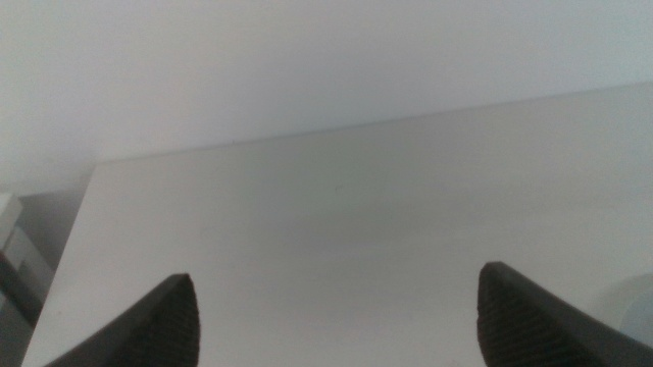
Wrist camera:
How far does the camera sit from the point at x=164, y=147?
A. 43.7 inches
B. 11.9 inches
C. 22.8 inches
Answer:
C.
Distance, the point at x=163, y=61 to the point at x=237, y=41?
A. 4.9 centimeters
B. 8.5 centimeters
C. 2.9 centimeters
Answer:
B.
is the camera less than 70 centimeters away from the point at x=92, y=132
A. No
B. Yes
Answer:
B.
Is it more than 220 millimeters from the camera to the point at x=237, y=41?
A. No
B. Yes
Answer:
B.
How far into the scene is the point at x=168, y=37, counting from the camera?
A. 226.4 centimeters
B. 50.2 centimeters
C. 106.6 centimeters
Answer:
B.
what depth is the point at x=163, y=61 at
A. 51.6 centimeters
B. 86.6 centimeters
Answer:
A.
